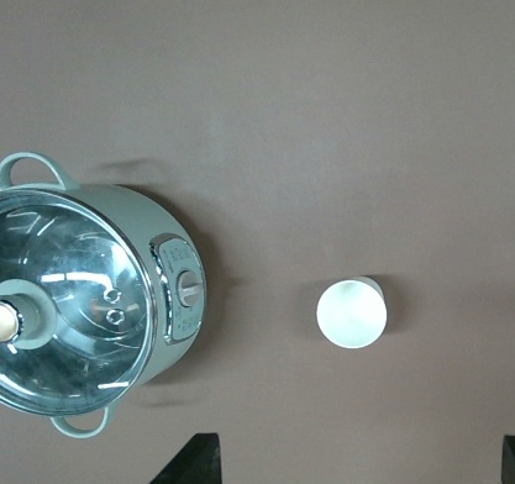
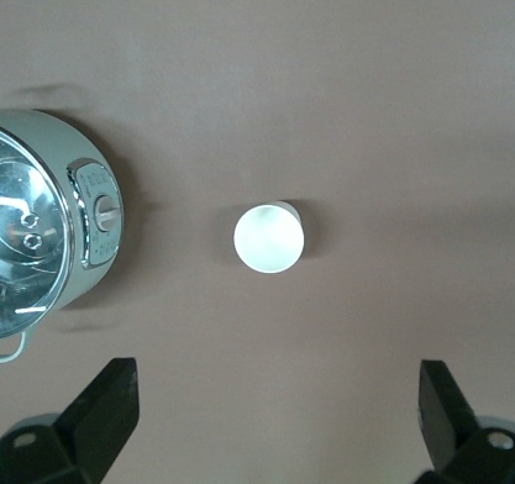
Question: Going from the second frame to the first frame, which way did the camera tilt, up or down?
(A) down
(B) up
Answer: (B)

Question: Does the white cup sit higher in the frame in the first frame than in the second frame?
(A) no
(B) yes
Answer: (A)

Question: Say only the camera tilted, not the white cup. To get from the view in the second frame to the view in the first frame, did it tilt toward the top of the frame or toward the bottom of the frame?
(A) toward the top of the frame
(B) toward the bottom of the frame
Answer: (A)

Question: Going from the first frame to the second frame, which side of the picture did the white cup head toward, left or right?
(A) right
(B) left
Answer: (B)

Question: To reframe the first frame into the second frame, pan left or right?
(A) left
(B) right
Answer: (B)

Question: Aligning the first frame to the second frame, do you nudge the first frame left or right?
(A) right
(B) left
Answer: (B)

